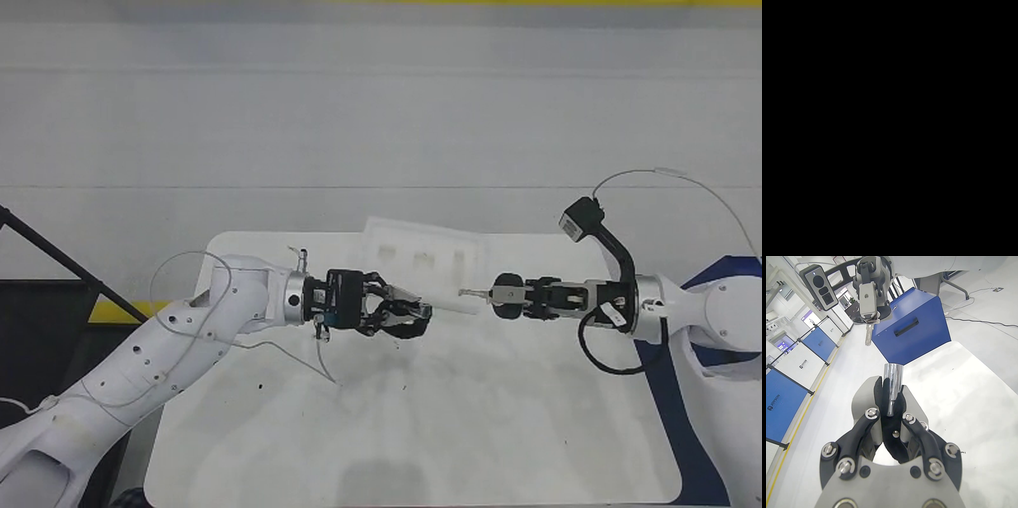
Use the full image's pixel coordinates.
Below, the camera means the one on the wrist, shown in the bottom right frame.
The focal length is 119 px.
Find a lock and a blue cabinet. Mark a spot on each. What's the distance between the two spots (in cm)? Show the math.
Lock: pixel (893, 384), depth ≈ 10.9 cm
Blue cabinet: pixel (913, 325), depth ≈ 62.1 cm
Difference in the image plane ≈ 35.0 cm
Depth difference = 62.1 - 10.9 = 51.2 cm
Straight-line distance = √(difference in the image plane² + depth difference²) = √(35.0² + 51.2²) = 62.0 cm
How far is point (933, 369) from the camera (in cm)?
56.7
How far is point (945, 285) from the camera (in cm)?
287.9
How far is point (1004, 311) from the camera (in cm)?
136.4
